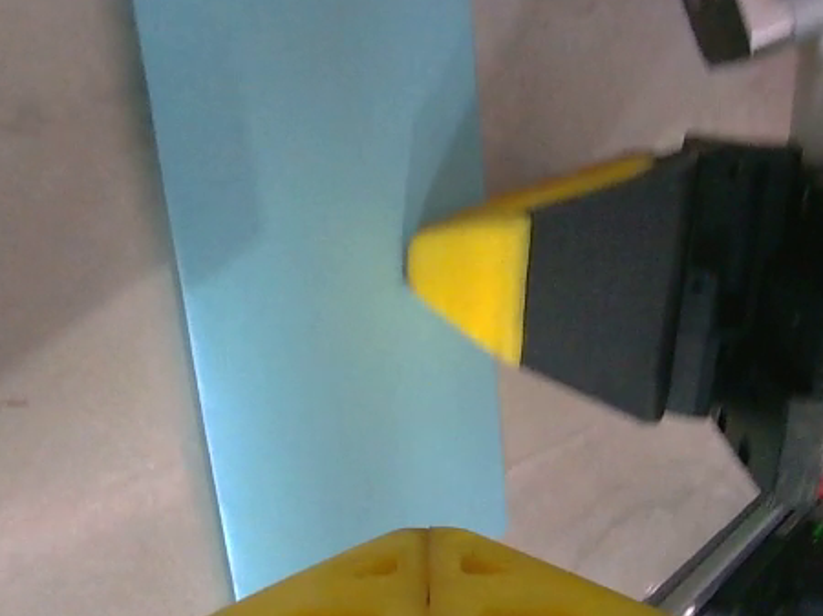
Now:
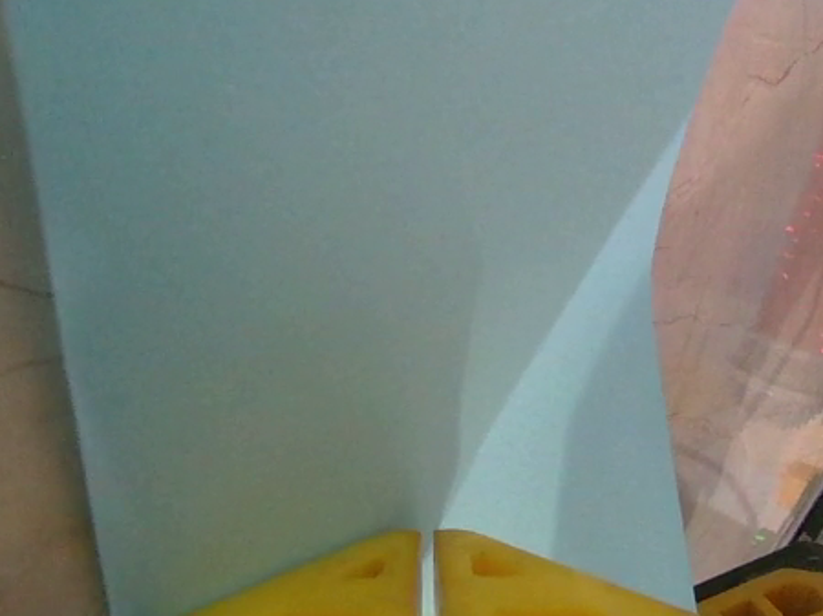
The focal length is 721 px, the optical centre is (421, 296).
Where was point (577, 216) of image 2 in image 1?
[394, 41]
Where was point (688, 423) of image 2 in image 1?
hidden
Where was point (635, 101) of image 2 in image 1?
out of view
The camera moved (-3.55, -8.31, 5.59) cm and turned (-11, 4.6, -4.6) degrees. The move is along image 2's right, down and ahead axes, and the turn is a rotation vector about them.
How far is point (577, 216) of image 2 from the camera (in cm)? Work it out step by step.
Match in image 1: (394, 41)
Lens distortion: small
With the camera's turn undone = (394, 41) rotated by (11, -4.6, 4.6) degrees = (359, -134)
Parallax in y = -134 - 216 = -350 px
Pixels from centre = -134 - 296 = -430 px
Depth = (focal length * move down - pixels from centre * move ahead) / parallax = (721 * (-8.31) - (-430) * 5.59) / (-350) = (-5991.51 - (-2403.7)) / (-350) = -3587.81 / (-350) = 10.3 cm
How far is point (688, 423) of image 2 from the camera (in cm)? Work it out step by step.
Match in image 1: hidden, so can't triangulate
Estimated depth ~ 18.0 cm
